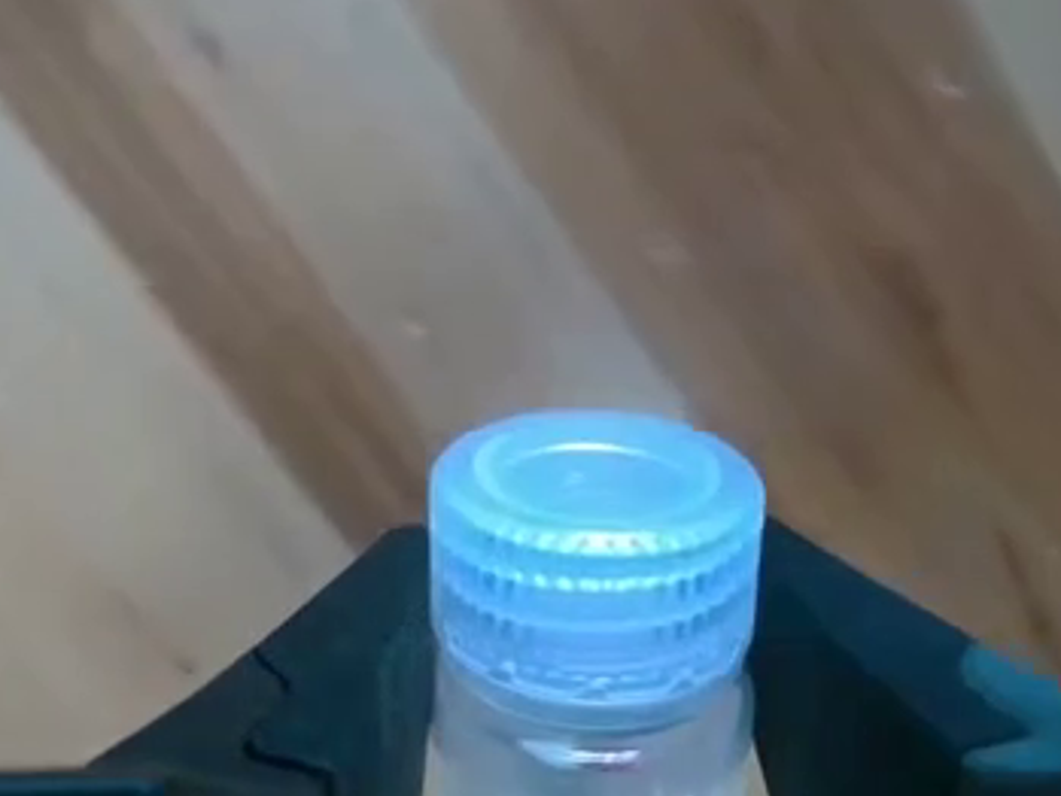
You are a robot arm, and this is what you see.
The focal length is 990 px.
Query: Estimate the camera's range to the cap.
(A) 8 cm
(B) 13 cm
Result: A
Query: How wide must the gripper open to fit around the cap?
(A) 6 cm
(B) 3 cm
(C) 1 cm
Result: B
